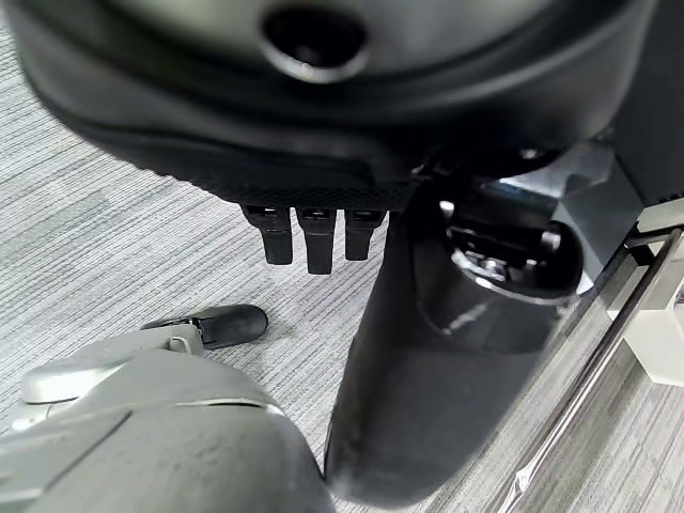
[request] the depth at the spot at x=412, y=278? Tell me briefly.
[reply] 6.6 cm, roughly.
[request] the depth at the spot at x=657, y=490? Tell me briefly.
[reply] 89.8 cm, roughly.
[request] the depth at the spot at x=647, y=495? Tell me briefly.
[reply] 88.1 cm, roughly.
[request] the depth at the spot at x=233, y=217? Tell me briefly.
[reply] 60.5 cm, roughly.
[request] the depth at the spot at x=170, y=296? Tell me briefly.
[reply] 56.3 cm, roughly.
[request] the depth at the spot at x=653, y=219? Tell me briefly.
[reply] 79.4 cm, roughly.
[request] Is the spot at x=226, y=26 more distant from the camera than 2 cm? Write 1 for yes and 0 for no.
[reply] 1
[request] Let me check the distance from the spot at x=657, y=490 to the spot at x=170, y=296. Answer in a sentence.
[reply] I'd say 134.3 cm.
